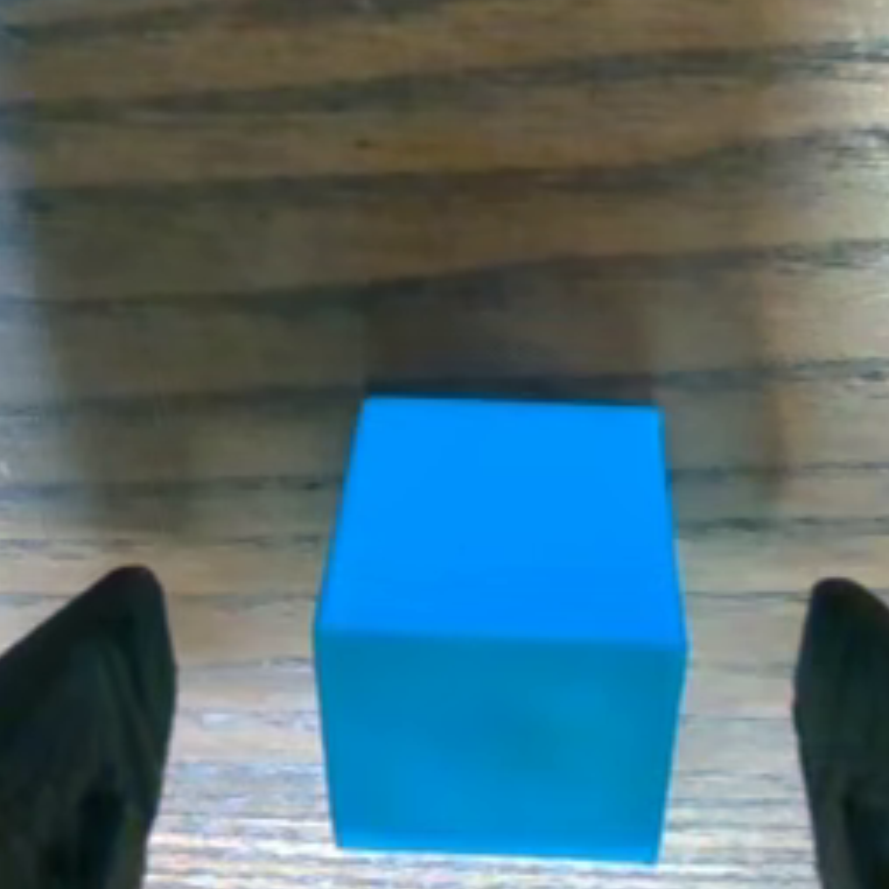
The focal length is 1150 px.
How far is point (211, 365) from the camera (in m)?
0.098
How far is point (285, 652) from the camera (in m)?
0.116
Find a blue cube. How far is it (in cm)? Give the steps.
Pixel: (502, 642)
Endpoints: (316, 619), (683, 636)
Size in pixels = √((683 - 316)² + (636 - 619)²) = 367 px
Physical size ≈ 2.5 cm
Depth = focal length × physical size / size in pixels = 1150 × 2.5 / 367 = 7.8 cm
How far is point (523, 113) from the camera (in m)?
0.085
